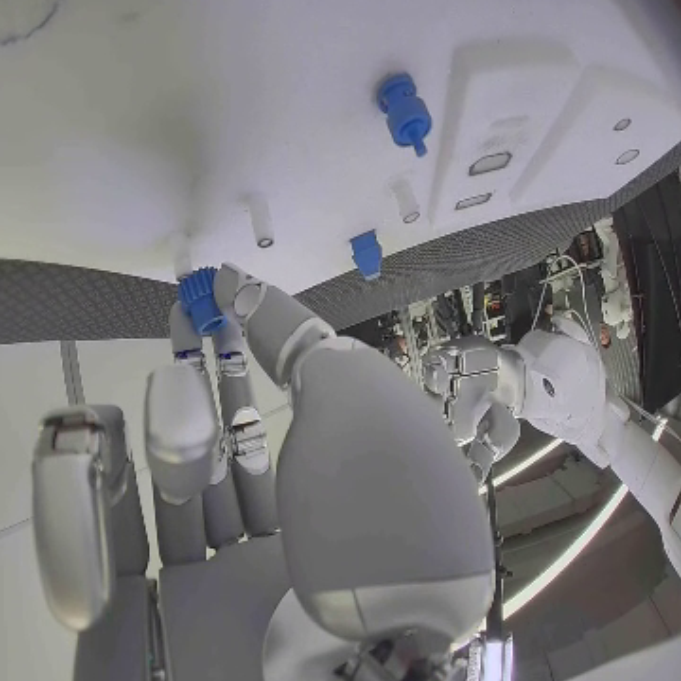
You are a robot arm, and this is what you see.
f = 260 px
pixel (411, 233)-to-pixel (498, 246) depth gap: 109 millimeters.
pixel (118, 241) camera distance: 87 millimeters.
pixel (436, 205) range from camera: 153 millimeters.
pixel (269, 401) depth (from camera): 1179 millimeters.
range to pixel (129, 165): 60 millimeters.
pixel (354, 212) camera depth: 153 millimeters.
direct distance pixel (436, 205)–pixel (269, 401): 1143 millimeters.
